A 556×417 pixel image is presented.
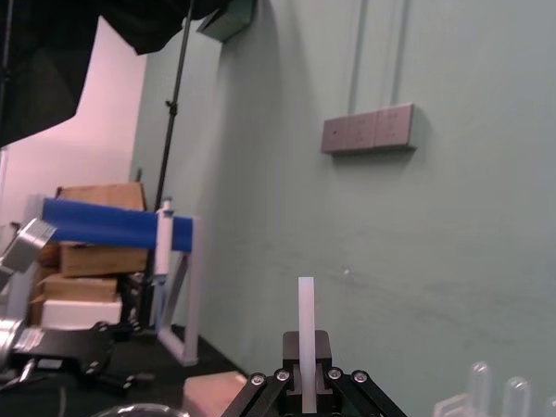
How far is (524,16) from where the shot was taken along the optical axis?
2.044 feet

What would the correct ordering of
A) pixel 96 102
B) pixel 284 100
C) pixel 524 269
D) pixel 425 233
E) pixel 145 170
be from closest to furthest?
pixel 524 269
pixel 425 233
pixel 284 100
pixel 145 170
pixel 96 102

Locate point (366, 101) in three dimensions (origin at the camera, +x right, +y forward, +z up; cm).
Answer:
(21.7, 89.0, 26.2)

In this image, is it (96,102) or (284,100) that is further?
(96,102)

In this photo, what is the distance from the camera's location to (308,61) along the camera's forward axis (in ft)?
3.603

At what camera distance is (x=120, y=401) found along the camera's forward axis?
52.3 centimetres

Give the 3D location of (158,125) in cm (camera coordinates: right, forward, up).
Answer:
(-74.3, 228.8, 51.8)

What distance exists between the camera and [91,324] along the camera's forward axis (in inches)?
63.35

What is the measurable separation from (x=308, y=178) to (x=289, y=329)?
1.387 ft

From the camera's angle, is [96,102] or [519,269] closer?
[519,269]

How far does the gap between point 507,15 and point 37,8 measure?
1.262 metres

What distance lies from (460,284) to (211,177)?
1.090 meters

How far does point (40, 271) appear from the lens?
1.963 m

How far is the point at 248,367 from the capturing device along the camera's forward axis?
1.137 meters

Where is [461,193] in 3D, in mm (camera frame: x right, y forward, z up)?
(340, 670, 28)

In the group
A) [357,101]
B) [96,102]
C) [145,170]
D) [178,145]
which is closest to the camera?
[357,101]

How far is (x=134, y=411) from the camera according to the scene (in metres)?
0.306

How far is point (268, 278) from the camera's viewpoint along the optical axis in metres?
1.115

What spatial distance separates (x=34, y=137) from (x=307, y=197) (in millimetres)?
2240

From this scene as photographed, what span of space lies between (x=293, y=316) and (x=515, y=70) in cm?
75.4

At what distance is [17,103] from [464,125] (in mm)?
1235

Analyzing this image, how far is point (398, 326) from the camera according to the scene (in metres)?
0.737

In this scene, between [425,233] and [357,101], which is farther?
[357,101]
